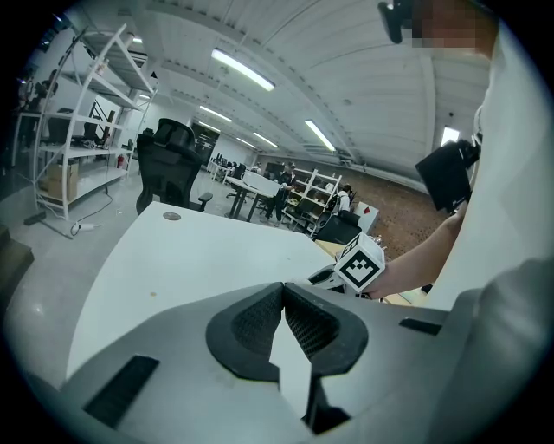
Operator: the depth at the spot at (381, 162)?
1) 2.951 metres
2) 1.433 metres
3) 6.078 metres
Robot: 1) 2.951 metres
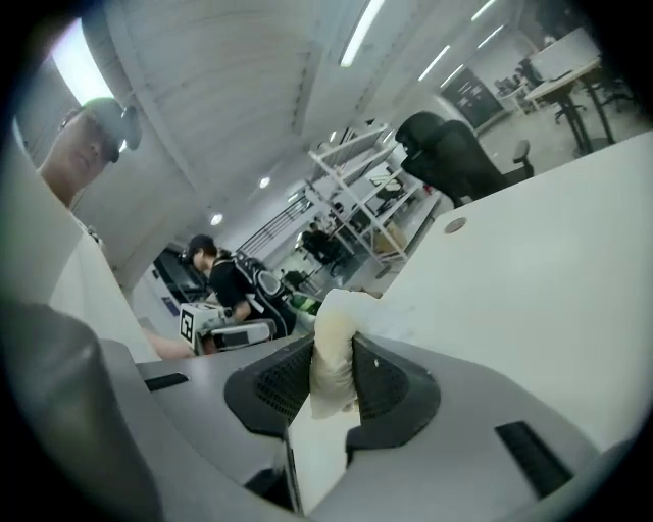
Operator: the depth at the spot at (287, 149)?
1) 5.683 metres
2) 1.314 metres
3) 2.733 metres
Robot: 3) 2.733 metres
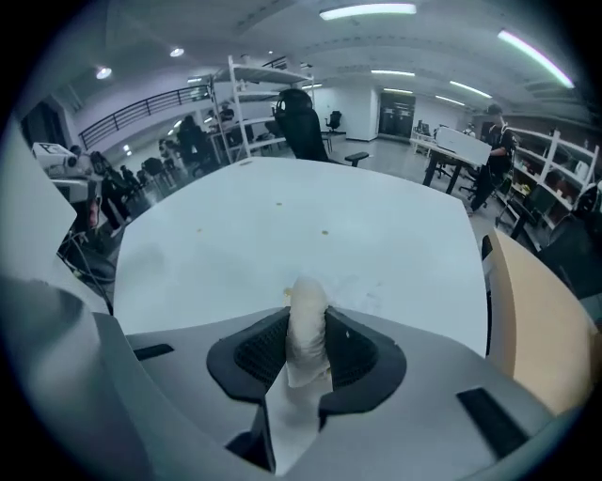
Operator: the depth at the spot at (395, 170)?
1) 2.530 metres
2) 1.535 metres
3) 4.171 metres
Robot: 1) 2.530 metres
